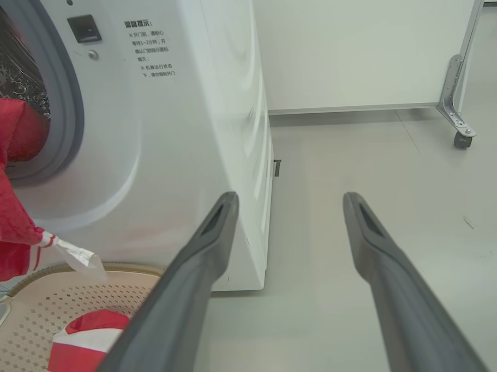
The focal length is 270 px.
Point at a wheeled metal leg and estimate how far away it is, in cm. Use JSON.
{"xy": [466, 134], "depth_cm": 79.3}
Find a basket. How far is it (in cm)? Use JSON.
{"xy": [58, 293], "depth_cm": 45.3}
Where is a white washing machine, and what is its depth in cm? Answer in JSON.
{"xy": [126, 55], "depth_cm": 23.0}
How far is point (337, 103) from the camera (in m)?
0.939
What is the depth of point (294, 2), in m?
0.749
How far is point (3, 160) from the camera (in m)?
0.278
